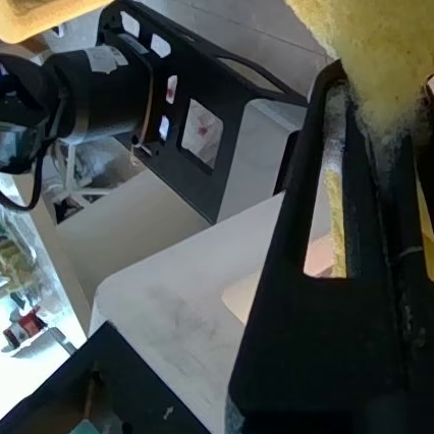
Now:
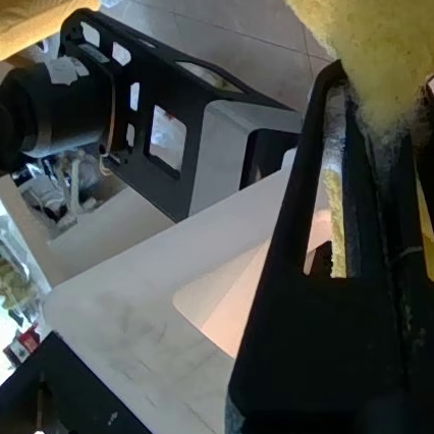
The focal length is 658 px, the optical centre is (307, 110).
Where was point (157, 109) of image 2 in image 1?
[193, 103]
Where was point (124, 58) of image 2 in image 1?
[164, 50]
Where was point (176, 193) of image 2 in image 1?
[208, 188]
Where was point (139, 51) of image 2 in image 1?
[179, 44]
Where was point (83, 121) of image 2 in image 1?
[119, 111]
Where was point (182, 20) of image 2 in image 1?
[201, 14]
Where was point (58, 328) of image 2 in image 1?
[112, 318]
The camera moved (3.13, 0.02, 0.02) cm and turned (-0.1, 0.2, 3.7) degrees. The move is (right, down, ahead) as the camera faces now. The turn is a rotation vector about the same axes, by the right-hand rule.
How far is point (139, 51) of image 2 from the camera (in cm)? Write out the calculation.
Same point in image 1: (179, 44)
Lens distortion: small
With the camera's turn undone = (179, 44) rotated by (0.1, -0.2, -3.7) degrees = (173, 51)
Shift in x = 173 - 139 = 34 px
Pixels from centre = 173 - 307 = -134 px
Depth = (focal length × move right - pixels from centre × move ahead) / shift = (658 × 3.13 - (-134) × 0.02) / 34 = (2059.54 - (-2.68)) / 34 = 2062.22 / 34 = 60.7 cm
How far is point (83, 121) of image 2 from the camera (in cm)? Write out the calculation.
Same point in image 1: (119, 111)
Lens distortion: small
With the camera's turn undone = (119, 111) rotated by (0.1, -0.2, -3.7) degrees = (117, 122)
Shift in x = 117 - 83 = 34 px
Pixels from centre = 117 - 307 = -190 px
Depth = (focal length × move right - pixels from centre × move ahead) / shift = (658 × 3.13 - (-190) × 0.02) / 34 = (2059.54 - (-3.8)) / 34 = 2063.34 / 34 = 60.7 cm
